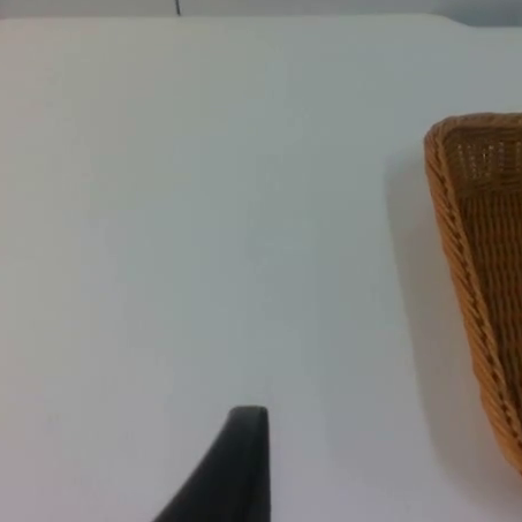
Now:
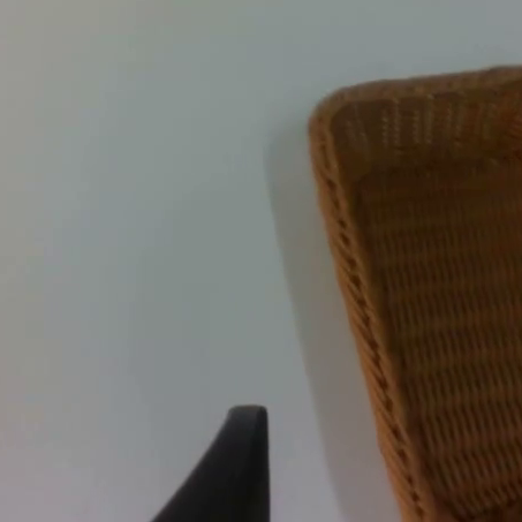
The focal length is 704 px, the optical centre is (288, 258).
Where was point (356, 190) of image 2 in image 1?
[463, 206]
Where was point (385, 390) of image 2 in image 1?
[482, 328]
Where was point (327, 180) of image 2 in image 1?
[439, 177]
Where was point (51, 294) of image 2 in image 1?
[201, 262]
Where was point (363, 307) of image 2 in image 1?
[465, 268]
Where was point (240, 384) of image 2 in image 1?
[351, 342]
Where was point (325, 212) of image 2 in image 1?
[436, 199]
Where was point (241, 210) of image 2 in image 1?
[361, 217]
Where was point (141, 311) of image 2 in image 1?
[272, 281]
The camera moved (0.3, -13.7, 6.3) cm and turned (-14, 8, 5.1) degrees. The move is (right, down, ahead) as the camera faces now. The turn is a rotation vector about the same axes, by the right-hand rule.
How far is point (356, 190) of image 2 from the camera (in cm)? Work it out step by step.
Match in image 1: (463, 206)
Lens distortion: small
Without the rotation = (463, 206) rotated by (14, -8, -5.1) degrees = (354, 18)
Disparity in y = 18 - 190 = -172 px
Pixels from centre = 18 - 258 = -240 px
Depth = (focal length · move down - pixels from centre · move ahead) / disparity = (704 · (-13.7) - (-240) · 6.3) / (-172) = (-9644.8 - (-1512)) / (-172) = -8132.8 / (-172) = 47.3 cm
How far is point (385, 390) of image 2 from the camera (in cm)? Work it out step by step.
Match in image 1: (482, 328)
Lens distortion: small
Without the rotation = (482, 328) rotated by (14, -8, -5.1) degrees = (378, 142)
Disparity in y = 142 - 390 = -248 px
Pixels from centre = 142 - 258 = -116 px
Depth = (focal length · move down - pixels from centre · move ahead) / disparity = (704 · (-13.7) - (-116) · 6.3) / (-248) = (-9644.8 - (-730.8)) / (-248) = -8914 / (-248) = 35.9 cm
